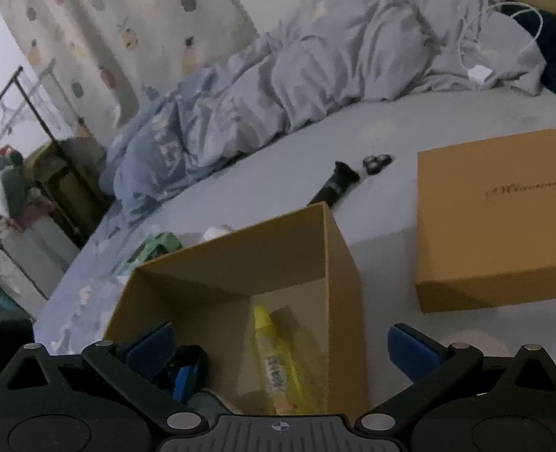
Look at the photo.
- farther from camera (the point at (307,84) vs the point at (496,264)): The point at (307,84).
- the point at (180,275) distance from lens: 42 centimetres.
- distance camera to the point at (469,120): 53 centimetres.
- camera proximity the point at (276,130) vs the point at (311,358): The point at (311,358).
